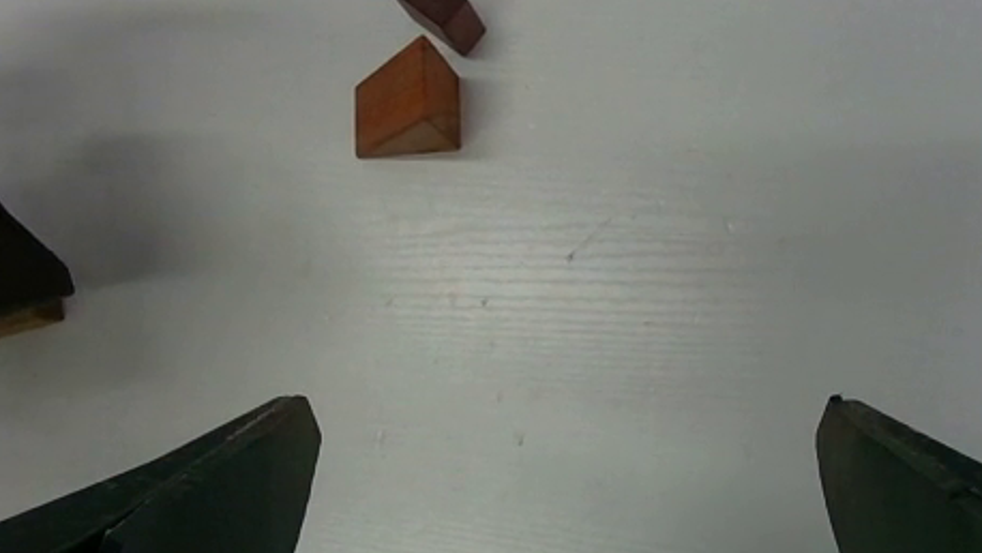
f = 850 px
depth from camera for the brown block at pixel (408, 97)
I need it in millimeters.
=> 287
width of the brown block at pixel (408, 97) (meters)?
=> 0.040
